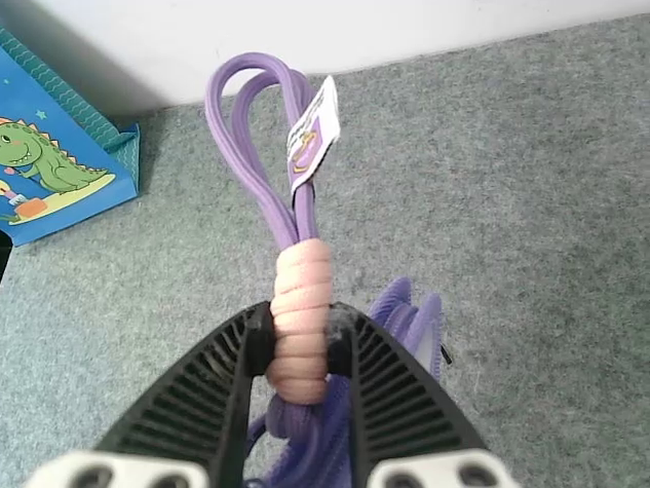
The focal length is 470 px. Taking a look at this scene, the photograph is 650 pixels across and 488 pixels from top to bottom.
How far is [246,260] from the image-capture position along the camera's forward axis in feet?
1.183

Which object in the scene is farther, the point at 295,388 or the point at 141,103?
the point at 141,103

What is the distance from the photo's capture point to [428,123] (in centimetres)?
33.6

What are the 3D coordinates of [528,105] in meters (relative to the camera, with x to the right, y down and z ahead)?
(0.131, -0.089, 0.302)

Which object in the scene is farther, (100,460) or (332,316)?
(332,316)

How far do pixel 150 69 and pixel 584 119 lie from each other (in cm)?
36.6

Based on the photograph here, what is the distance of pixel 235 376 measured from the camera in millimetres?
102

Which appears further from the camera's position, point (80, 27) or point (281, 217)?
point (80, 27)

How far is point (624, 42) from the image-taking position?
282mm

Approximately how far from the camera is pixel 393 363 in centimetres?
10.6

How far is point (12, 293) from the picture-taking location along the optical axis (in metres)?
0.479

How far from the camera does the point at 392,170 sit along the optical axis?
1.119 feet

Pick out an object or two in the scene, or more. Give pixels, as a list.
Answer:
- blue box (56, 183)

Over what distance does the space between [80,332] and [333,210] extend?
0.253 m

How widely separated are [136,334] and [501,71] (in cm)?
34.2

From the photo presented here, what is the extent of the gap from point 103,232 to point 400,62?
1.030 feet

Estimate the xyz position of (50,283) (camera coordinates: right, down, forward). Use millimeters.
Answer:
(-269, 38, 458)

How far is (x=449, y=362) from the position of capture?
284 millimetres
